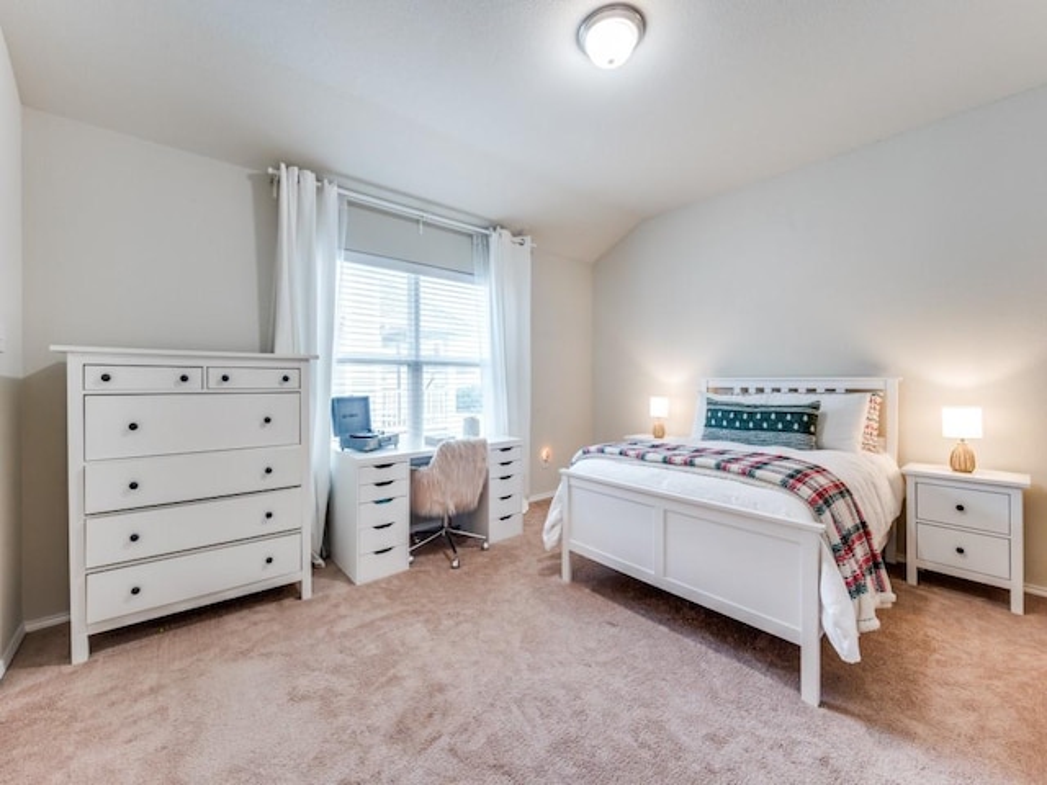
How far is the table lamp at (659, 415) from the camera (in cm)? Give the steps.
Edges: (659, 396), (659, 439)
Physical size ≈ 37.6 cm
Size in the image = 439 - 396 = 43 px
Focal length ≈ 460 px
Distance from the camera = focal length * physical size / size in the image = 460 * 37.6 / 43 = 402.2 cm
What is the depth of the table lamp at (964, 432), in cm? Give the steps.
Edges: (963, 406), (963, 473)
Physical size ≈ 37.5 cm
Size in the image = 473 - 406 = 67 px
Distance from the camera = focal length * physical size / size in the image = 460 * 37.5 / 67 = 257.5 cm
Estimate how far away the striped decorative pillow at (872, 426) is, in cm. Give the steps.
Edges: (874, 392), (870, 452)
Physical size ≈ 38.4 cm
Size in the image = sqrt((874 - 870)^2 + (452 - 392)^2) = 60 px
Distance from the camera = focal length * physical size / size in the image = 460 * 38.4 / 60 = 294.4 cm
